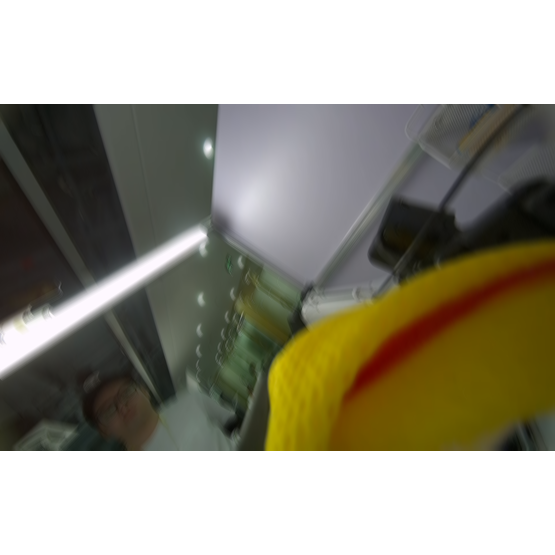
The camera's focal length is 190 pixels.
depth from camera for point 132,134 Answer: 149.2 cm.
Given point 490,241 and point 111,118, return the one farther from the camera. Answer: Point 111,118.
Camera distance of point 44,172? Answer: 139.0 cm.
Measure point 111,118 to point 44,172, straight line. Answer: 61.6 cm.
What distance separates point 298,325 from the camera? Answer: 39.1 cm.
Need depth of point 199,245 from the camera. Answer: 78.6 cm.
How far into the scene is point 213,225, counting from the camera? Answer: 88.1 cm.
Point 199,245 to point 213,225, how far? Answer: 13.7 cm.
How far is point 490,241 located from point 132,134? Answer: 208.0 cm.
